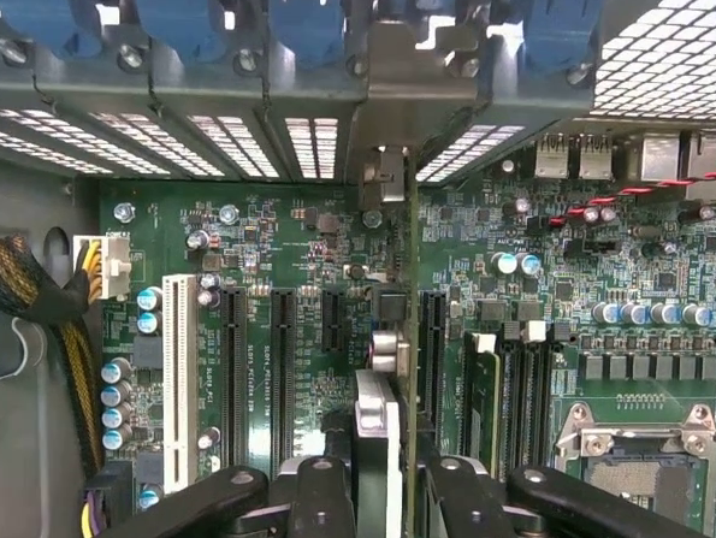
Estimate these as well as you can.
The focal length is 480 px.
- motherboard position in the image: (274, 244)
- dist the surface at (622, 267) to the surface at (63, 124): 208 mm.
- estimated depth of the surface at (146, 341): 189 mm.
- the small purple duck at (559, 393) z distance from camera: No small purple duck in this image.
